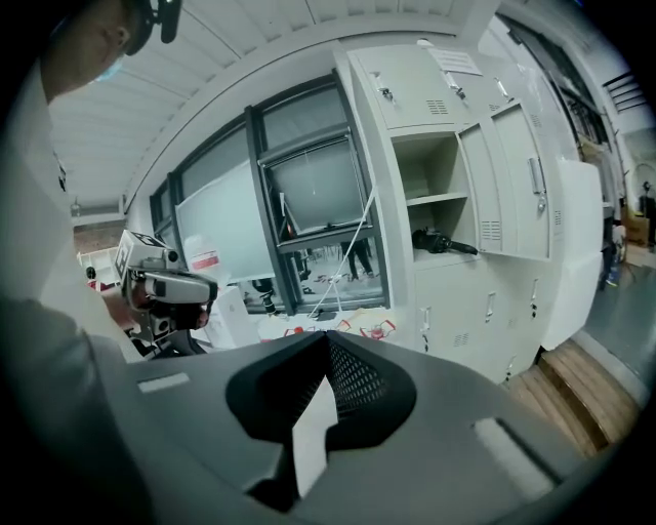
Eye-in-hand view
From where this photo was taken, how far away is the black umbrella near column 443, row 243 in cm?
The distance from the camera to the black umbrella near column 443, row 243 is 48.7 centimeters.
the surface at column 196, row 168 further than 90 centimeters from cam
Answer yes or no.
yes
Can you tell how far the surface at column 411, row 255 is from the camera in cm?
Measured from the camera, the surface at column 411, row 255 is 47.5 centimeters away.
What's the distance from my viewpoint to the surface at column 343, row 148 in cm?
The range from the camera to the surface at column 343, row 148 is 113.4 centimeters.
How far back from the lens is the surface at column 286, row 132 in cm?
As far as I can tell, the surface at column 286, row 132 is 125.1 centimeters from the camera.
